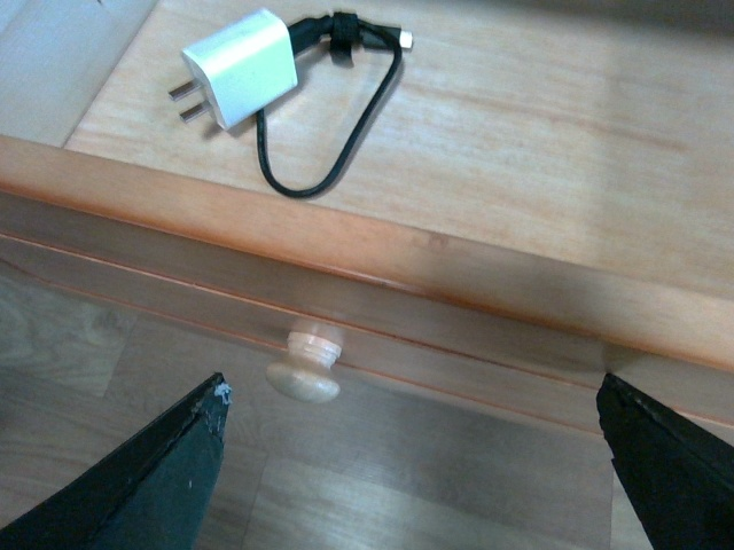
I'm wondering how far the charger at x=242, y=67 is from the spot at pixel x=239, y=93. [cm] 1.2
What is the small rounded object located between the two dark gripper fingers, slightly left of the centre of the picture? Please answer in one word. Knob
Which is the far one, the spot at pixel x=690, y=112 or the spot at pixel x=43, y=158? spot at pixel x=690, y=112
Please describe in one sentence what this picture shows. The picture shows a white charger with a black cable on a light wooden surface behind a wooden edge, with a round knob on the front below it and two dark gripper fingers at the lower corners.
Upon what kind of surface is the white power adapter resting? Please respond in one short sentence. The white power adapter is resting on a light wooden surface.
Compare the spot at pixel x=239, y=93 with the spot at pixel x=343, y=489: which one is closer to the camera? spot at pixel x=239, y=93
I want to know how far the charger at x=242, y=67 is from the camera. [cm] 20.4
